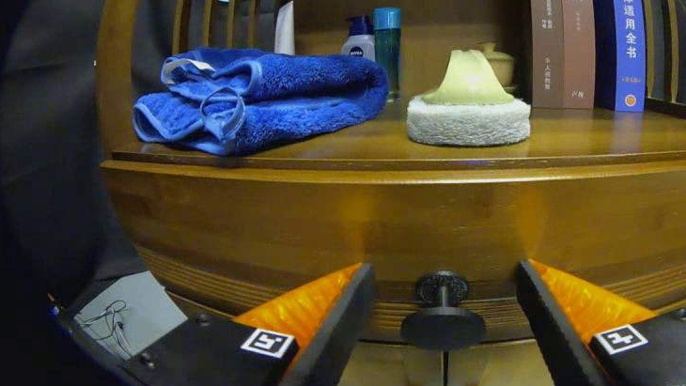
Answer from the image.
Question: Which has the larger distance to the camera, the blue book at pixel (618, 23) or the point at (587, 354)?
Answer: blue book at pixel (618, 23)

Question: I'd like the distance from the camera to the square coded marker at pixel (267, 344). Measure in centimetres. Digits only.
Answer: 8.0

Question: What is the true 3D distance from the counter at pixel (635, 141) to the square coded marker at pixel (267, 344) (centimetres)? Digits only.
Answer: 20.7

Question: From the camera's point of view, which is nearer: the counter at pixel (635, 141) or the white bottle at pixel (359, 40)?
Answer: counter

